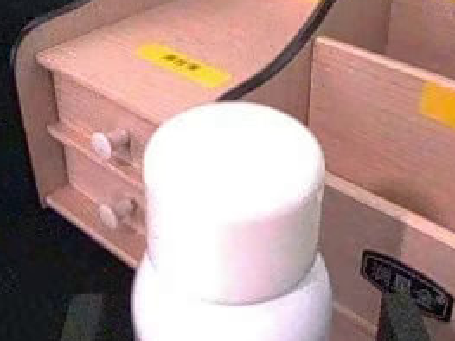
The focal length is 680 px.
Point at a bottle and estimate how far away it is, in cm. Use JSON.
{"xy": [232, 283], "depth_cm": 12.9}
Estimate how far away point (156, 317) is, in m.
0.14
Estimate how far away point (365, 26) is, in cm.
29.7
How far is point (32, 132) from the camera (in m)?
0.32
